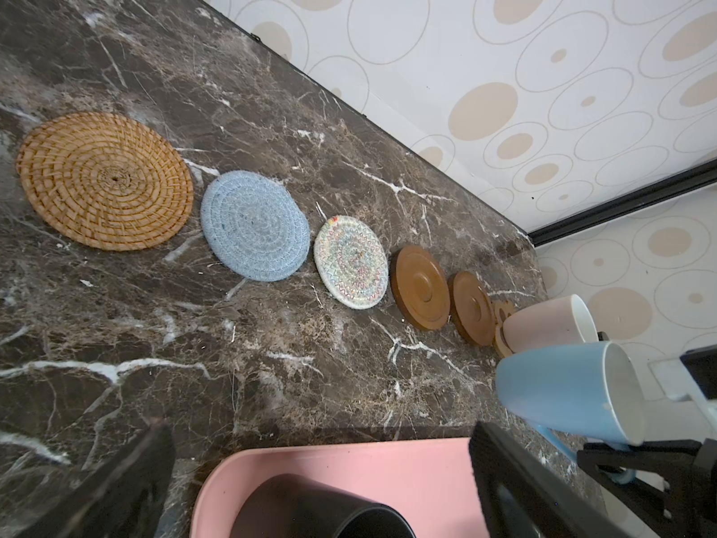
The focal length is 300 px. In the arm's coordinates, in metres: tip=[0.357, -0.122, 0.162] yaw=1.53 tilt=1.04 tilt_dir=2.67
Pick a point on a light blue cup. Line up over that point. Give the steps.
Light blue cup: pixel (567, 392)
Where the gripper would land: (189, 432)
Error right in the image: about 0.292 m
Error up in the image: about 0.026 m
Image right, in the arm's axes = (cos(yaw), sin(yaw)) = (cos(1.53), sin(1.53)) = (0.041, 0.999)
Image up, in the arm's axes = (-sin(yaw), cos(yaw)) = (-0.999, 0.041)
Move = error right * image right + error up * image up = 0.292 * (0.041, 0.999) + 0.026 * (-0.999, 0.041) = (-0.014, 0.293) m
Target = tip + move = (0.357, -0.122) + (-0.014, 0.293) = (0.343, 0.171) m
Length of the move = sqrt((-0.014)^2 + 0.293^2) = 0.293 m
Lined up to begin with (within 0.02 m)? 0.293 >= 0.02, so no
